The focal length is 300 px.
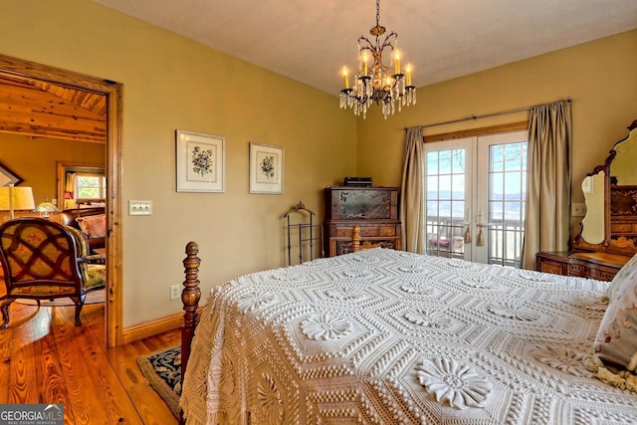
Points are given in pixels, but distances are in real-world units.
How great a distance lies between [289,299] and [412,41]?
8.65 feet

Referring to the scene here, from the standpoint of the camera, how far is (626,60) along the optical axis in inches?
101

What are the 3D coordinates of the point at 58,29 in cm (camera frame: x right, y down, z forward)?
(-184, -130, 211)

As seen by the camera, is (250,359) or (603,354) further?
(250,359)

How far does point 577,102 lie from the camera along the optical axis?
281 cm

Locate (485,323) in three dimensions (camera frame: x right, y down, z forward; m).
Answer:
(0.58, 0.39, 1.03)

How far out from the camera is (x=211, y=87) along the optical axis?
292cm

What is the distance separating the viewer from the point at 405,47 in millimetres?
2838

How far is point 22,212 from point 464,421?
22.5 feet

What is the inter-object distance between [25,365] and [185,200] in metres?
1.59

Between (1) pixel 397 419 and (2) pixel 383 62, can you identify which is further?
(2) pixel 383 62

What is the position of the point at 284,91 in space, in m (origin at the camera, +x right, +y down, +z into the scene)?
(-0.41, -1.46, 3.59)

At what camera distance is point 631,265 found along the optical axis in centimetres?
102

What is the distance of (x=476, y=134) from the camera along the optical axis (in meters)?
3.42

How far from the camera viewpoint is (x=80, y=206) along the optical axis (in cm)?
586

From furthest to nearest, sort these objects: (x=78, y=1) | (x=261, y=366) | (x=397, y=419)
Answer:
(x=78, y=1)
(x=261, y=366)
(x=397, y=419)

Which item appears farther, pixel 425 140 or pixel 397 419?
pixel 425 140

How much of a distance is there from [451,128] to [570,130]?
113 centimetres

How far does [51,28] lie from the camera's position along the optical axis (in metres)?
2.08

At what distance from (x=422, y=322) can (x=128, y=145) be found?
8.34ft

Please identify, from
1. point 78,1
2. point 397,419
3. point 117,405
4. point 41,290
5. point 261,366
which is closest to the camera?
point 397,419

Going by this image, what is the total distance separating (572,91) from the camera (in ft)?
9.29

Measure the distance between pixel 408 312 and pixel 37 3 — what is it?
302 centimetres
